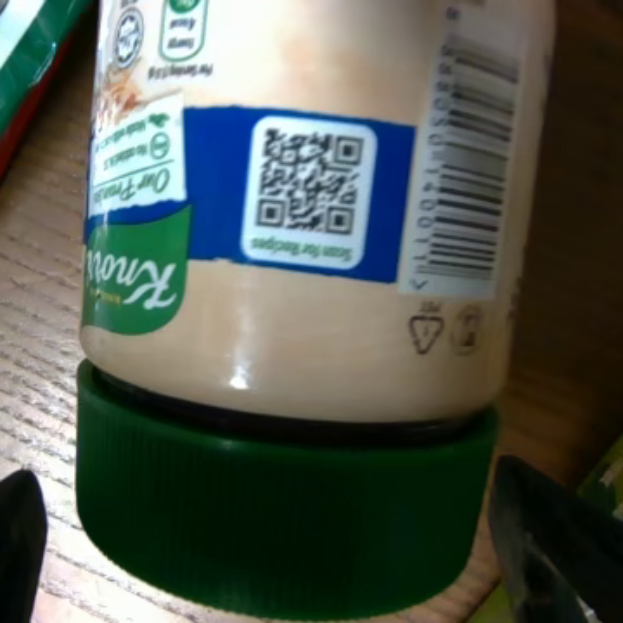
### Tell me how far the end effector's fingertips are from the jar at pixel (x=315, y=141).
2.5 inches

